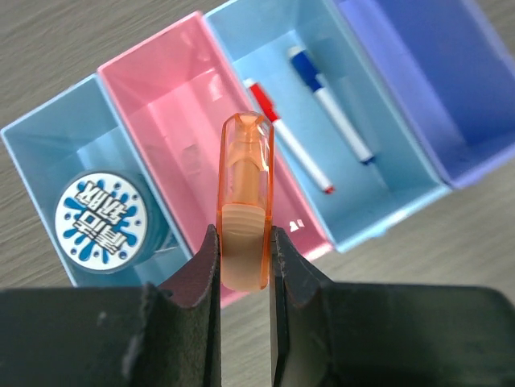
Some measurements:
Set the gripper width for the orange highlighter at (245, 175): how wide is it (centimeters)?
Roughly 2.2 centimeters.
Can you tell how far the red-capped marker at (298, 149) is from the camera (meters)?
Around 0.249 meters.
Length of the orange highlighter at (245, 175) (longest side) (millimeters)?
close to 80 millimeters
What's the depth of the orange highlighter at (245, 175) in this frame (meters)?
Roughly 0.124 meters from the viewpoint.
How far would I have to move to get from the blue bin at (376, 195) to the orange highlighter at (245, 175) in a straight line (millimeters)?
162 millimeters
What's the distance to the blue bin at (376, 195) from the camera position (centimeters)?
About 25.2 centimeters.
